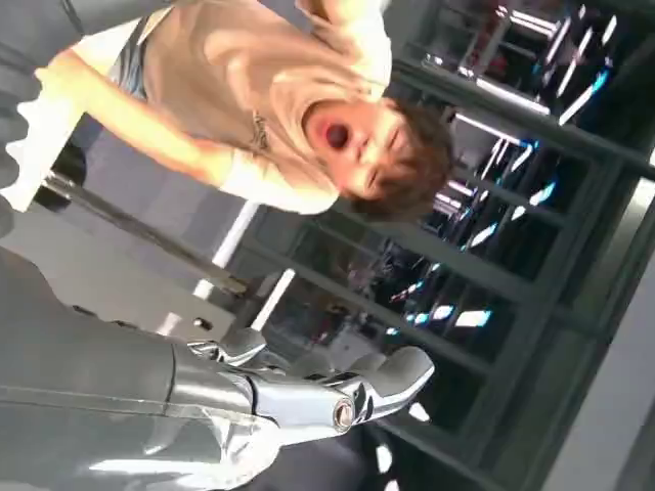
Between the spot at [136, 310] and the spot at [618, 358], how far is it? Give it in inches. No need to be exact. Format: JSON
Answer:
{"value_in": 120}
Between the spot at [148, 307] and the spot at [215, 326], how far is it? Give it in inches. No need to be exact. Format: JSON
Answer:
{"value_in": 7}
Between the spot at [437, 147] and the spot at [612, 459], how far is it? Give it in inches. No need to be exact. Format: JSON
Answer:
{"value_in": 117}
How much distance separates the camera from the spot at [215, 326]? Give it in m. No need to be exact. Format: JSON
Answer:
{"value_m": 1.01}
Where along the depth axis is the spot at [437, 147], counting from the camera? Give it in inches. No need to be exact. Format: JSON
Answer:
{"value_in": 30}
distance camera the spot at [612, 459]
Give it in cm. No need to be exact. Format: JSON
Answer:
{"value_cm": 277}
